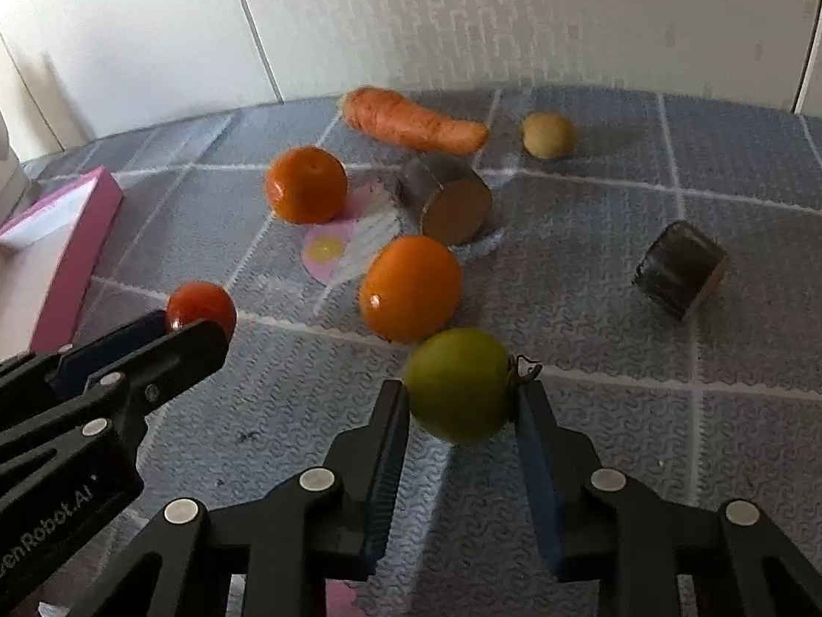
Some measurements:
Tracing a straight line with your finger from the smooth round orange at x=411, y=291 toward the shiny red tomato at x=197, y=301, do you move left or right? Left
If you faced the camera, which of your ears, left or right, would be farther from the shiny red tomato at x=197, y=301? Left
